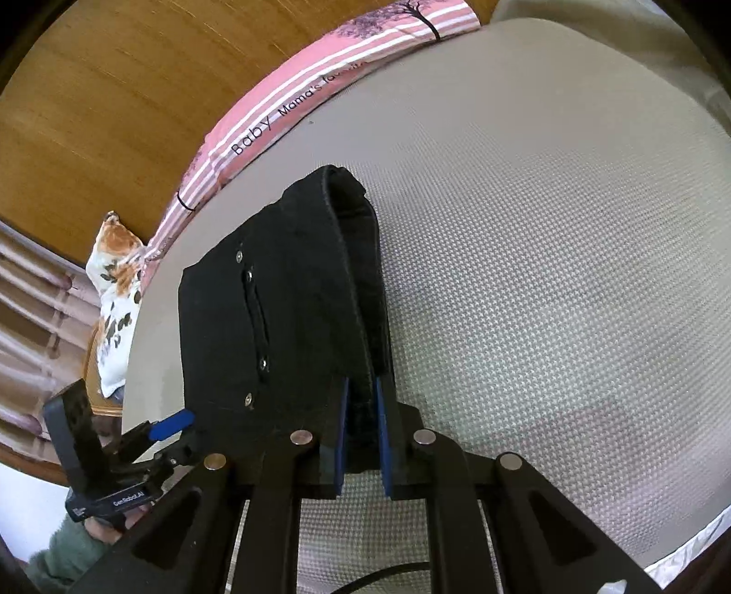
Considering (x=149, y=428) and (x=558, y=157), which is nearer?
(x=558, y=157)

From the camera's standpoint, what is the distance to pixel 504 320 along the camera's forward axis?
0.130m

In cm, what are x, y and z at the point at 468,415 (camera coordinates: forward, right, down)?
(12.1, 5.0, 5.6)

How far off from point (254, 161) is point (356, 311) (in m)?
0.468

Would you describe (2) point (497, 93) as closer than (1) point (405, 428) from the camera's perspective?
No

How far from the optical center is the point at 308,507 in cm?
13.8

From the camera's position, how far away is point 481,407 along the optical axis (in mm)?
119

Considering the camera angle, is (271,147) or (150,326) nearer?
(271,147)

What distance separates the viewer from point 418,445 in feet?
0.236

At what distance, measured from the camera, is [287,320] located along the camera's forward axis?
15.9cm

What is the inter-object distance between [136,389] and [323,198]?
650mm

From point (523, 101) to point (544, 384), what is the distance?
0.758 feet

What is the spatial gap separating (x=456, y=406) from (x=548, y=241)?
0.333 ft

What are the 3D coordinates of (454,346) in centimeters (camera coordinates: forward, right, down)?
(14.0, 4.6, 2.6)

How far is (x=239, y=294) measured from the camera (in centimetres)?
19.9

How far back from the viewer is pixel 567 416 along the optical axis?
0.093 m

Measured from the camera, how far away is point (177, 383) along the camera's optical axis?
1.034 ft

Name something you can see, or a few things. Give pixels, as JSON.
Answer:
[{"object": "green sleeve", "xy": [66, 550]}, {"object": "floral cloth", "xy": [115, 311]}, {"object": "wooden headboard", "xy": [112, 114]}]
